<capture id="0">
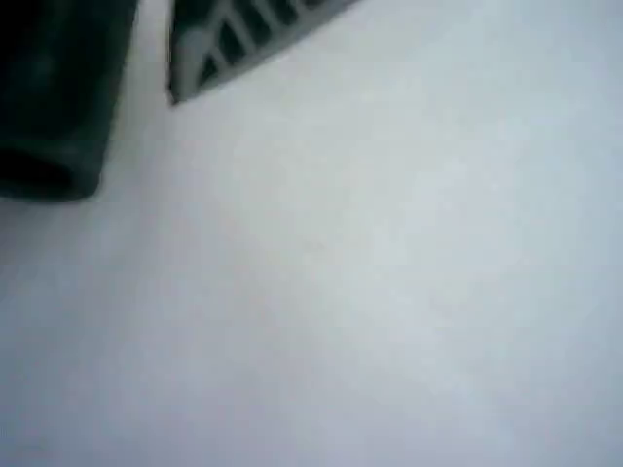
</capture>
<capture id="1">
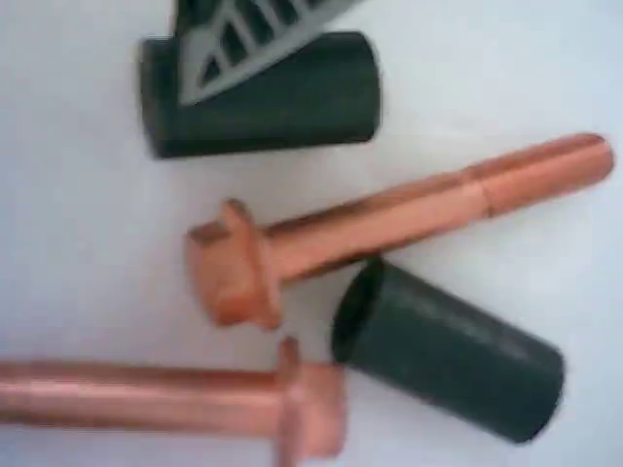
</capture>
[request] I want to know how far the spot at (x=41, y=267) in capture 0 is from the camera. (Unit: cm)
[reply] 16.9 centimeters.
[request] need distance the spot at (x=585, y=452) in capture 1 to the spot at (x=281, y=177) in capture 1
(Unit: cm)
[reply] 15.5 centimeters.
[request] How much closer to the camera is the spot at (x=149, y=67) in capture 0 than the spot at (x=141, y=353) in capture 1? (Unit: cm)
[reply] 3.6 centimeters.
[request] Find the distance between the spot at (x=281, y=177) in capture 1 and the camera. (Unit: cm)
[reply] 17.9 centimeters.
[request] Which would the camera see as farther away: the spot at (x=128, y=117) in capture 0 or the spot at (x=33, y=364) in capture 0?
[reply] The spot at (x=33, y=364) in capture 0.
